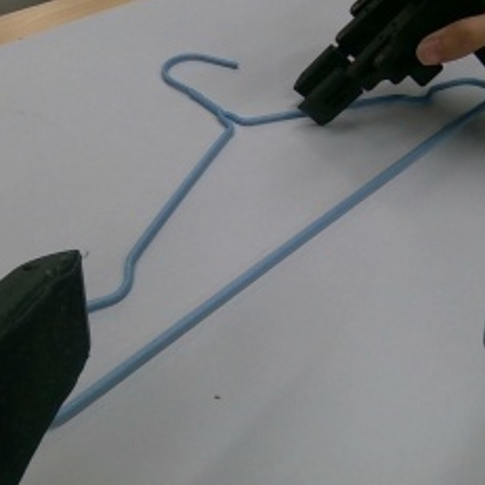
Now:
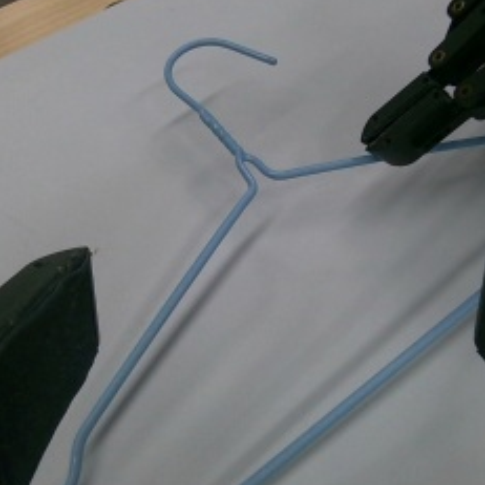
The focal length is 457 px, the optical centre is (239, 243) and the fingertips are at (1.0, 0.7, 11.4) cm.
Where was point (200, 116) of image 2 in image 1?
[189, 95]
